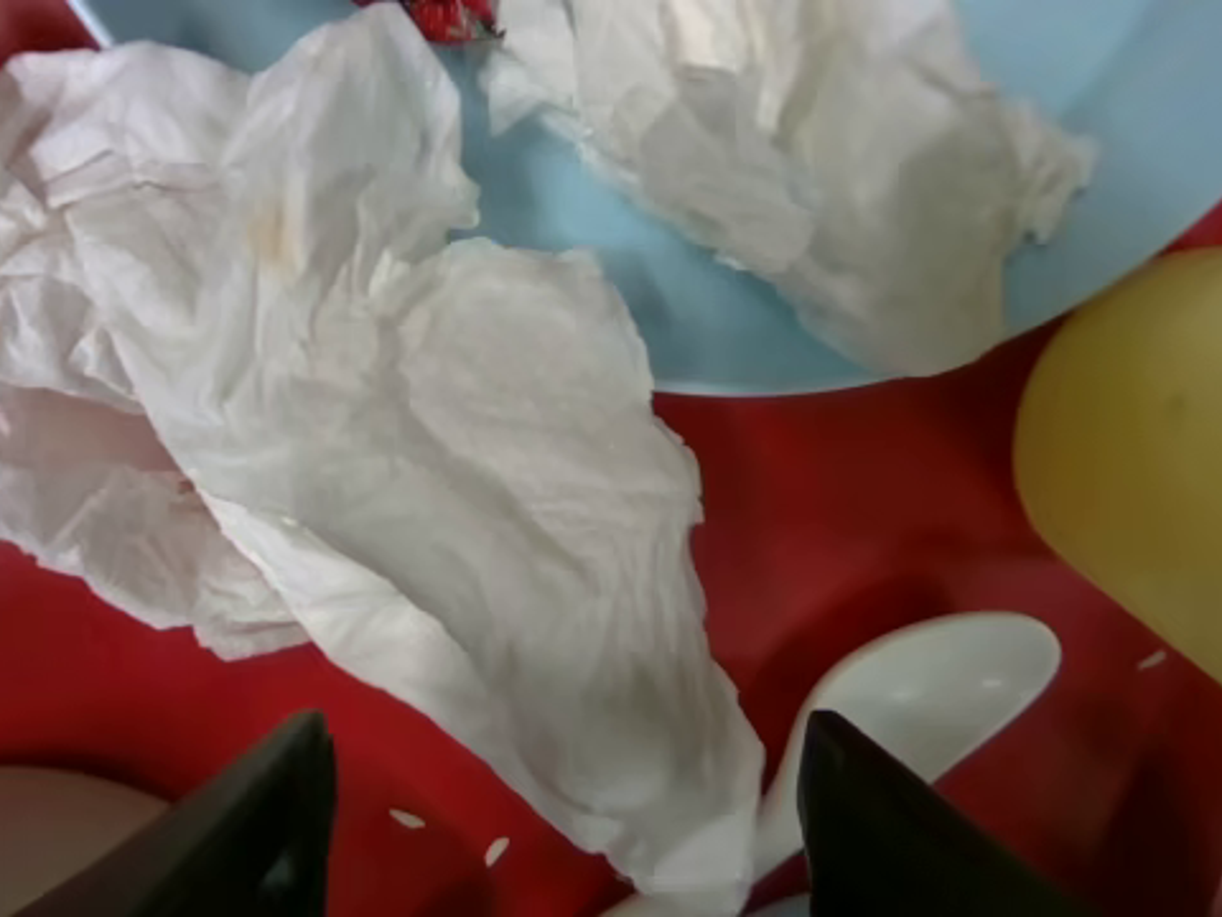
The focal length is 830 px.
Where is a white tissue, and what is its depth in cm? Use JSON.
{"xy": [146, 352], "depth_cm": 8.2}
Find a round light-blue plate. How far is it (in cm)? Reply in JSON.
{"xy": [1187, 80], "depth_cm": 11.7}
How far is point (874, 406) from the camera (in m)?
0.135
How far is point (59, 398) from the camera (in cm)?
9.5
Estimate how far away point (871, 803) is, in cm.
7.4
